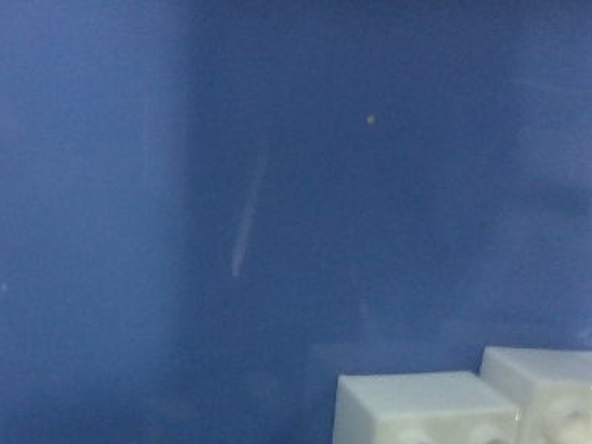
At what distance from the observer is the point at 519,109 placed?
0.158 metres

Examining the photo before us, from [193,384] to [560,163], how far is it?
92 millimetres

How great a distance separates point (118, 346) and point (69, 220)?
27 mm

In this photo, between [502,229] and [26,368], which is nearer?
[26,368]

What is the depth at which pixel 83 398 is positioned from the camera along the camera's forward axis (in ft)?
0.461

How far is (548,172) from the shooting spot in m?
0.164

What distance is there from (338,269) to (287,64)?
0.042 metres

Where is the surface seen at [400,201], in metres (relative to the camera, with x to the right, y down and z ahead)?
(0.021, -0.004, 0.154)

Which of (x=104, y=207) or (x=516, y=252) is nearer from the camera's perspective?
(x=104, y=207)

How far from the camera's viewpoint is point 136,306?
0.460 feet

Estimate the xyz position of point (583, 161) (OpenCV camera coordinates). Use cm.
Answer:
(6.2, -1.3, 16.6)

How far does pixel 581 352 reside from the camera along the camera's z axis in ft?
0.577

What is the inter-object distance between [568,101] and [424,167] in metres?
0.035

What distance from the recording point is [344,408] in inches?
6.11

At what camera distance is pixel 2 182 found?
12.8cm

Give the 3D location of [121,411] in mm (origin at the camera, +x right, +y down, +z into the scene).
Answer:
(-35, 38, 144)

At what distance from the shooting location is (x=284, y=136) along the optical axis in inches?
5.63

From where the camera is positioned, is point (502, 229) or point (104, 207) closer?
point (104, 207)

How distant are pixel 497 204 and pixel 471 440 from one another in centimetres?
5.0

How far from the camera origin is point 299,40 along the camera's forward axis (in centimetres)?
14.0

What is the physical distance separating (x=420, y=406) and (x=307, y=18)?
0.078 metres
